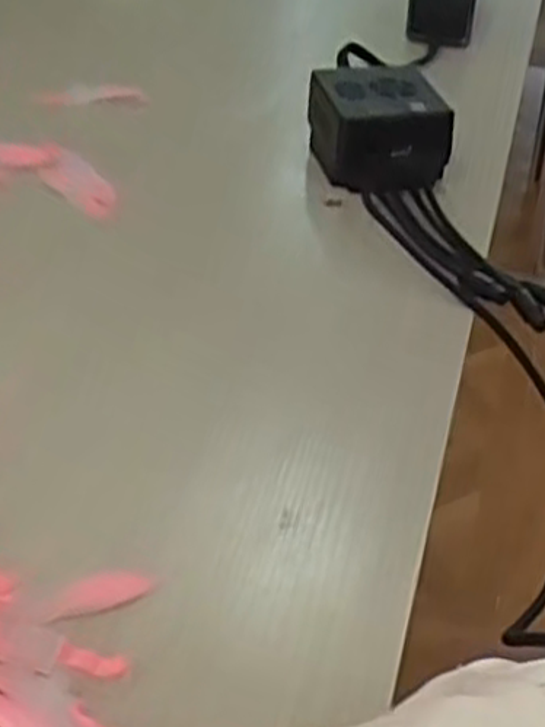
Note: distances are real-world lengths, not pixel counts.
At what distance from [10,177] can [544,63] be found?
1.476 m

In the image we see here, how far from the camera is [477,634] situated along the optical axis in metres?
1.130

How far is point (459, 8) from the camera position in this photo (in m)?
0.853

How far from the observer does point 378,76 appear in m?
0.658

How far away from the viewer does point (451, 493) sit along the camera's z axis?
142.2cm

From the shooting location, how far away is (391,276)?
56.8 cm

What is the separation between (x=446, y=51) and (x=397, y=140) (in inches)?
11.73

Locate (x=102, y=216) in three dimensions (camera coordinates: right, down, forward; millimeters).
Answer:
(-100, -86, 604)

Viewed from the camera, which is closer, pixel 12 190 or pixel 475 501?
pixel 12 190

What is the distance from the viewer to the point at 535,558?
1.270 meters

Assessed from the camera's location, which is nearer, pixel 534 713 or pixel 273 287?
pixel 534 713

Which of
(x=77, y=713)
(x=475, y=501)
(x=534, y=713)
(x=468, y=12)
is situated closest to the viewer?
(x=534, y=713)

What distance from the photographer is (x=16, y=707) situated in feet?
1.033

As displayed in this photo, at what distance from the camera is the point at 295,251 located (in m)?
0.608

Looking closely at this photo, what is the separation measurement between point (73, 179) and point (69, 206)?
0.022 m

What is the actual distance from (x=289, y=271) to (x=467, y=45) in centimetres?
38.7

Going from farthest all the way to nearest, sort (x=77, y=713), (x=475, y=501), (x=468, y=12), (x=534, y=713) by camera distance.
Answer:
(x=475, y=501)
(x=468, y=12)
(x=77, y=713)
(x=534, y=713)

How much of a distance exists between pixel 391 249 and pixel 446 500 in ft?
2.992

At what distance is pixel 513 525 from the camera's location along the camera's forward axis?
1338 millimetres

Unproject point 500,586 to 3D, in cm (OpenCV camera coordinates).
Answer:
(30.2, 29.5, 127.6)

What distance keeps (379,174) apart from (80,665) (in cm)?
38.9

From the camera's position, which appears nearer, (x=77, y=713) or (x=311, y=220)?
(x=77, y=713)

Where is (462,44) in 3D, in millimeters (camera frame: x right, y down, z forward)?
(166, -275, 877)
